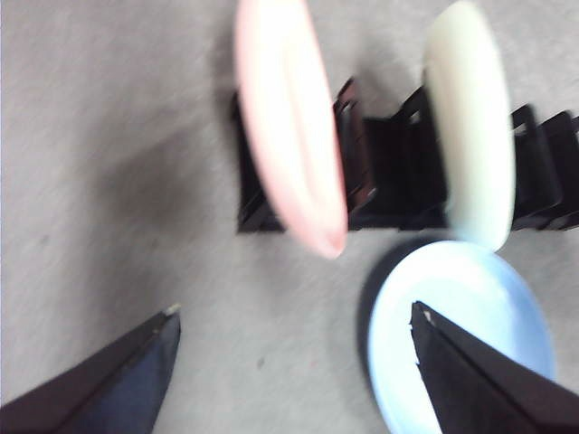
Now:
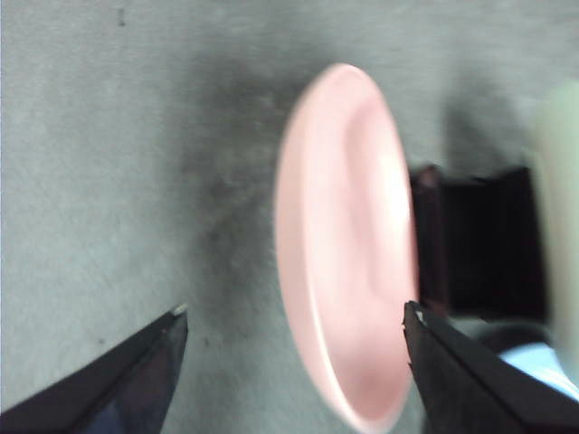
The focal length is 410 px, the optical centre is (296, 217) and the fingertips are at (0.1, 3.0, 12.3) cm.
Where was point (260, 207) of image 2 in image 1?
[203, 127]
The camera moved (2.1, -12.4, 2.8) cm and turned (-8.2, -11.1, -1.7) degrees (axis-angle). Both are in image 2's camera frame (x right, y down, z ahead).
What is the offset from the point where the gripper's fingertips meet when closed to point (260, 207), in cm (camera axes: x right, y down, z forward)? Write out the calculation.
In image 1: (203, 127)
Lens distortion: small
Corrected for the turn = (203, 127) rotated by (8.2, 11.1, 1.7) degrees = (286, 64)
Parallax in y = 64 - 207 = -143 px
Pixels from centre = 64 - 217 = -153 px
Depth = (focal length * move down - pixels from centre * move ahead) / parallax = (410 * (-12.4) - (-153) * 2.8) / (-143) = (-5084 - (-428.4)) / (-143) = -4655.6 / (-143) = 32.6 cm
Right of the camera = (x - centre x) * depth / focal length = (260 - 296) * 32.6 / 410 = -2.9 cm
Down from the camera = (y - centre y) * depth / focal length = (207 - 217) * 32.6 / 410 = -0.8 cm
Offset = (right, down, depth) - fingertips = (-2.9, -0.8, 32.6) - (0.1, 3.0, 12.3) = (-3.0, -3.8, 20.3) cm
Between the fingers? no
